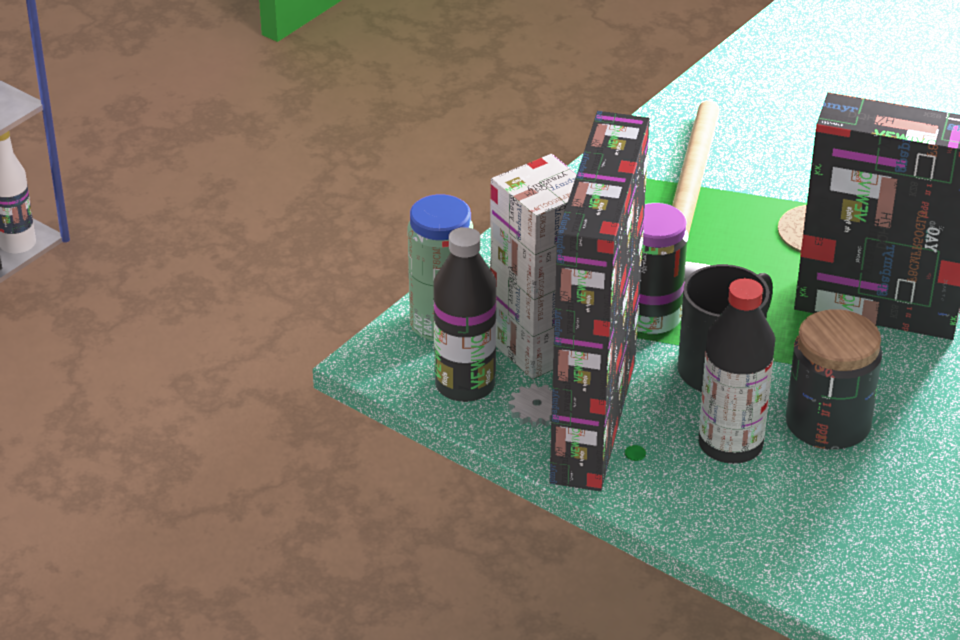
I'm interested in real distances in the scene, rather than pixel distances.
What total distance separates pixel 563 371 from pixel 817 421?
27.1 cm

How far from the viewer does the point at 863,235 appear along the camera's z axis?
2.22m

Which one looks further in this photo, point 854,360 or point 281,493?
point 281,493

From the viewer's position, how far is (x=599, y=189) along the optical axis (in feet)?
6.45

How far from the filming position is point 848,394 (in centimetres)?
209.2

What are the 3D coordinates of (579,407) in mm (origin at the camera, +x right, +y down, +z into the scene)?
(91, 80, 2037)

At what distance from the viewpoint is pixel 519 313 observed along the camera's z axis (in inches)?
86.26

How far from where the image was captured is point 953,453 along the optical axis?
2.14 m

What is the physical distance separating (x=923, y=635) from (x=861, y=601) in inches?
2.51

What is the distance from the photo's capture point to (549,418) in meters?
2.17

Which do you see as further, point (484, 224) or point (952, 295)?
point (484, 224)

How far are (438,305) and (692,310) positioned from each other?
24.6cm

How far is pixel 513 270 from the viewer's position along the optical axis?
2.17 metres

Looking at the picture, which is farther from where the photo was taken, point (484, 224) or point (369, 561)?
point (484, 224)

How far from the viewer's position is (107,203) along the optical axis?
3798 millimetres

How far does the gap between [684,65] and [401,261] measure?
0.78 m

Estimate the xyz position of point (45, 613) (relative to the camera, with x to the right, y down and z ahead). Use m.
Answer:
(-0.598, 0.404, 3.067)
